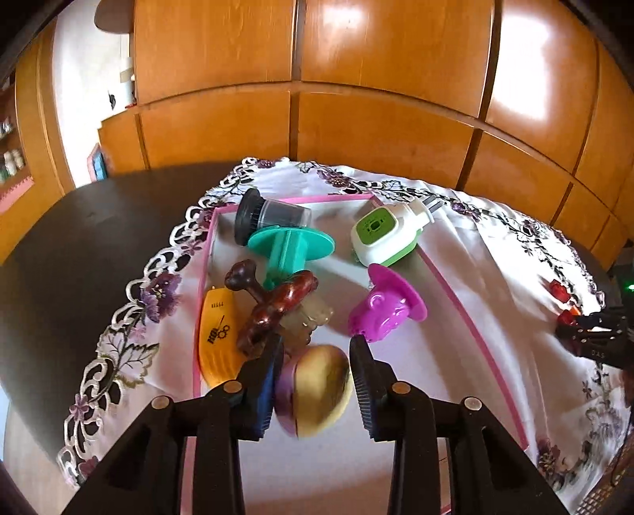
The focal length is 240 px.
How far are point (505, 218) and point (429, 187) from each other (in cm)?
17.6

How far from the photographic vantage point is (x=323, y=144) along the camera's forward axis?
1.449 ft

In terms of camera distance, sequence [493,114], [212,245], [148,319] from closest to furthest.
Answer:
[148,319] → [212,245] → [493,114]

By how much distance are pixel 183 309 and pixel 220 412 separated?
0.506 feet

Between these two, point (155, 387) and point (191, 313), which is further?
point (191, 313)

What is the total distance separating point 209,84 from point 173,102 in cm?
9.9

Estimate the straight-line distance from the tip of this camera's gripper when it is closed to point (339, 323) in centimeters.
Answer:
5.8

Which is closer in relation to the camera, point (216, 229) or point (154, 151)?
point (216, 229)

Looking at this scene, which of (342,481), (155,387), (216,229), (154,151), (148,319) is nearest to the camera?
(342,481)

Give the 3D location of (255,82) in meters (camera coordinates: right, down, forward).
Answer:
(-0.116, -0.377, 0.351)

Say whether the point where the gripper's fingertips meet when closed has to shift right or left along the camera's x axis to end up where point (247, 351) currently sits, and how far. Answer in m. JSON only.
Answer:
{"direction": "left", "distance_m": 0.038}

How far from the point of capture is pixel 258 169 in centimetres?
39.5

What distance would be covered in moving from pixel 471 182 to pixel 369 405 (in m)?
0.579

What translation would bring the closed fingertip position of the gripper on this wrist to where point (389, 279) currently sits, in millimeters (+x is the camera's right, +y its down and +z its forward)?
(51, -33, 31)

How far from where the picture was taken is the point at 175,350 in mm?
161

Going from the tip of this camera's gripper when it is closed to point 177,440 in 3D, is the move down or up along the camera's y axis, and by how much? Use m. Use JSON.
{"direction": "down", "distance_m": 0.016}

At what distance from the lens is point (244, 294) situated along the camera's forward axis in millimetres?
164

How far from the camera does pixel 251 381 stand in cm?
8.0

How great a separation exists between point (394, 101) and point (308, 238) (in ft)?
1.220

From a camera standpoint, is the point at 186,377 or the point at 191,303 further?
the point at 191,303

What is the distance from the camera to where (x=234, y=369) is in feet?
0.418

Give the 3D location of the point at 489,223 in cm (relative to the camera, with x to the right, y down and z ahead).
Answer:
(31.2, -9.6, 34.7)

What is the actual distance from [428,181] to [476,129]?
0.574ft

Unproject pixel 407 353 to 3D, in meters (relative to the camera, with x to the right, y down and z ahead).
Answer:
(0.070, 0.058, 0.169)

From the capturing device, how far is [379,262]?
20.8cm

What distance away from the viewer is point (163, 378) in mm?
143

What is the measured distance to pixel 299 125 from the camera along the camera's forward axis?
416mm
